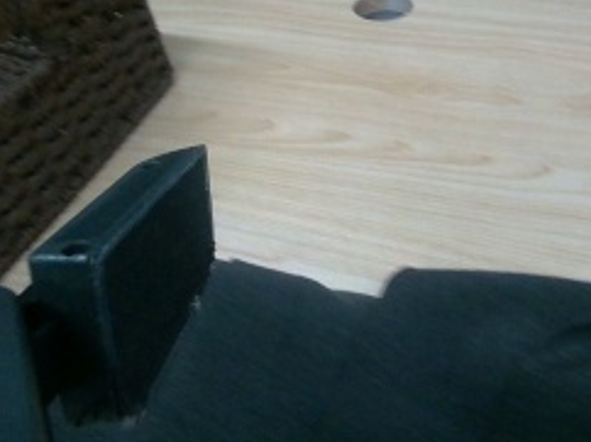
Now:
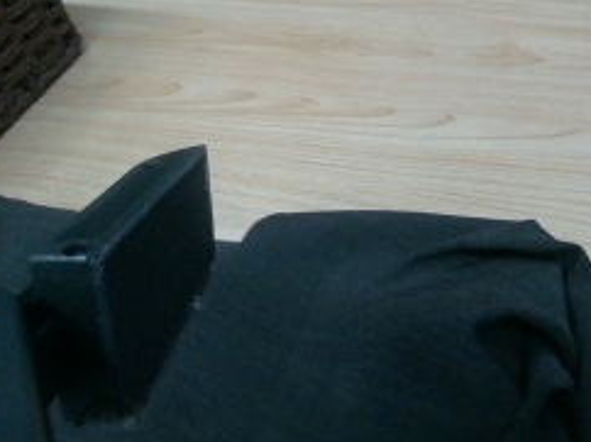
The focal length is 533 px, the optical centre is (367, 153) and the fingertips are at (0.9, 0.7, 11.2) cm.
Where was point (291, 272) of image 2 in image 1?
[429, 330]
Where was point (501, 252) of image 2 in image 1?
out of view
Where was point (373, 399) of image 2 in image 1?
out of view
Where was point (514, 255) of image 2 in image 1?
out of view
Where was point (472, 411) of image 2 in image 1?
out of view
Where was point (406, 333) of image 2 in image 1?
[590, 415]
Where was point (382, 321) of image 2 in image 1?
[553, 396]
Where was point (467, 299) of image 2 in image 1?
out of view
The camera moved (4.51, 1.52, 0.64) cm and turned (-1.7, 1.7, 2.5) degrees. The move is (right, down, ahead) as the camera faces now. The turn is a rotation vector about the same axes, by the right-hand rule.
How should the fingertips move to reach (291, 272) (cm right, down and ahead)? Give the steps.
In image 1: (429, 330)
Lens distortion: small
Without the rotation = (429, 330) rotated by (1.7, -1.7, -2.5) degrees = (420, 310)
Shift in x = 420 - 291 = 129 px
Pixels from centre = 420 - 367 = 53 px
Depth = (focal length * move right - pixels from centre * move ahead) / shift = (533 * 4.51 - 53 * 0.64) / 129 = (2403.83 - 33.92) / 129 = 2369.91 / 129 = 18.4 cm
Right of the camera = (x - centre x) * depth / focal length = (291 - 367) * 18.4 / 533 = -2.6 cm
Down from the camera = (y - centre y) * depth / focal length = (272 - 153) * 18.4 / 533 = 4.1 cm
From the fingertips = (right, down, depth) - fingertips = (-2.6, 4.1, 18.4) - (0.9, 0.7, 11.2) = (-3.5, 3.4, 7.2) cm
Between the fingers? no
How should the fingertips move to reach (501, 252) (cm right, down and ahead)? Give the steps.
In image 1: out of view, so can't triangulate
Depth by eye ≈ 16.3 cm
Right of the camera = (x - centre x) * depth / focal length = (501 - 367) * 16.3 / 533 = 4.1 cm
Down from the camera = (y - centre y) * depth / focal length = (252 - 153) * 16.3 / 533 = 3.0 cm
From the fingertips = (right, down, depth) - fingertips = (4.1, 3.0, 16.3) - (0.9, 0.7, 11.2) = (3.2, 2.3, 5.1) cm
Between the fingers? no
